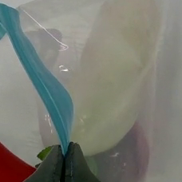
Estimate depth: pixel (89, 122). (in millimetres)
268 millimetres.

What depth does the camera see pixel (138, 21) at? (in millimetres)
282 millimetres.

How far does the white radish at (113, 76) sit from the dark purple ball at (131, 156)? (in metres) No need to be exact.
0.08 metres.

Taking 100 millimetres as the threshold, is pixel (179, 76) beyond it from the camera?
Yes.

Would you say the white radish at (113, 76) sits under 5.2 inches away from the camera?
No.

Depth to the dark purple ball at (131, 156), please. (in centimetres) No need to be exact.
30 centimetres.

